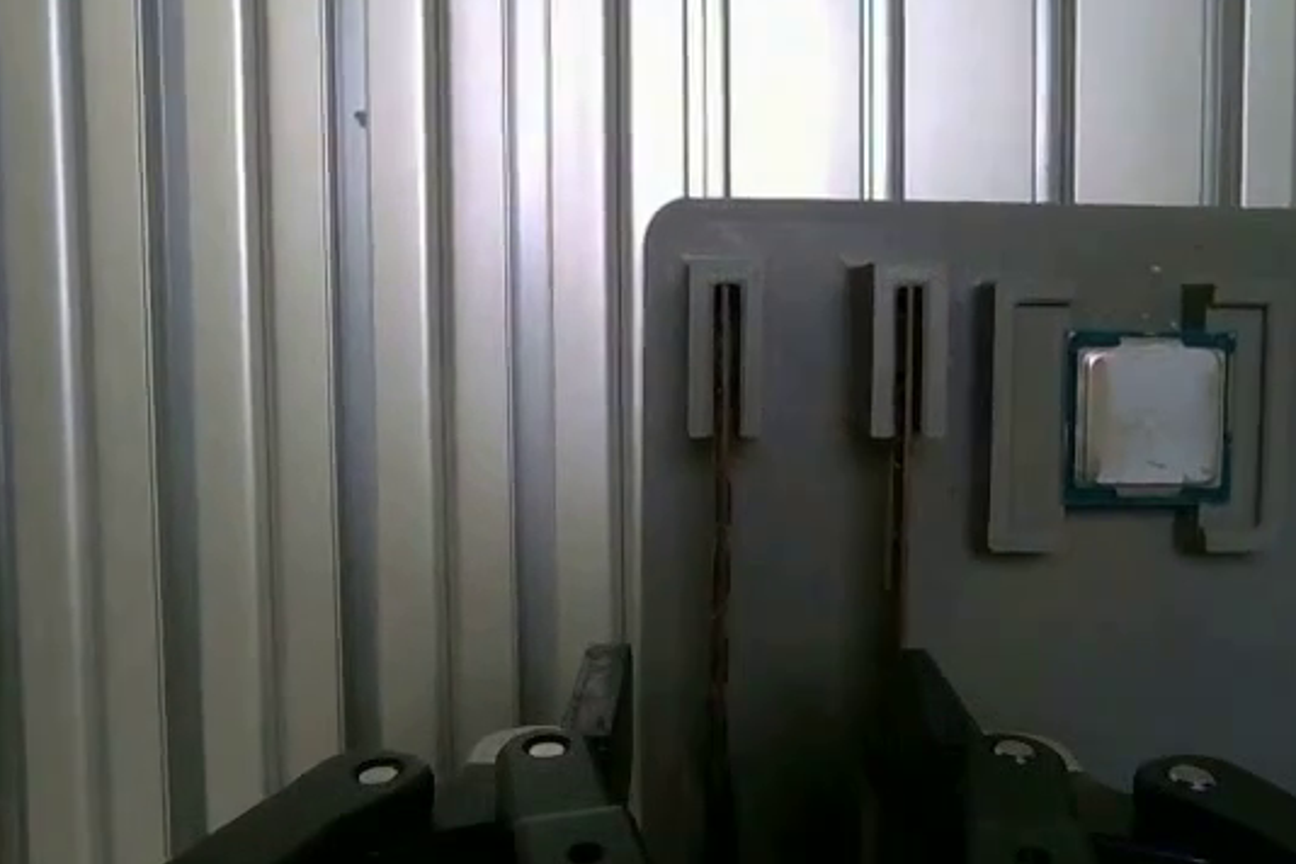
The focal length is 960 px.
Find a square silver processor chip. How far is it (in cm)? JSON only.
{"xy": [1151, 396], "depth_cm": 19.9}
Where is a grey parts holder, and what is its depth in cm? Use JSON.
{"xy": [1134, 634], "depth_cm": 21.3}
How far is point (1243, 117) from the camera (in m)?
0.22
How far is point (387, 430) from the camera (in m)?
0.21
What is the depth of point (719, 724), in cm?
20.6
